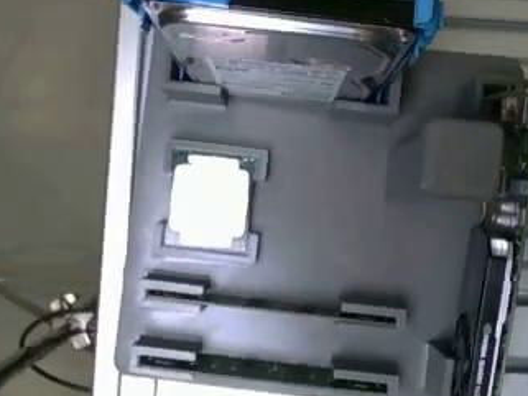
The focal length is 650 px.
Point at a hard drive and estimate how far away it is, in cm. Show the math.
Location: (268, 28)
Endpoints: (132, 7), (424, 50)
Span in pixels = sqrt((424 - 132)**2 + (50 - 7)**2) = 295 px
Real span ~ 11.2 cm
Distance from the camera = focal length * real span / span in pixels = 650 * 11.2 / 295 = 24.7 cm
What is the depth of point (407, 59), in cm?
26.9
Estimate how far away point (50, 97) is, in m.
1.242
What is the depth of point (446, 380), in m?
0.332
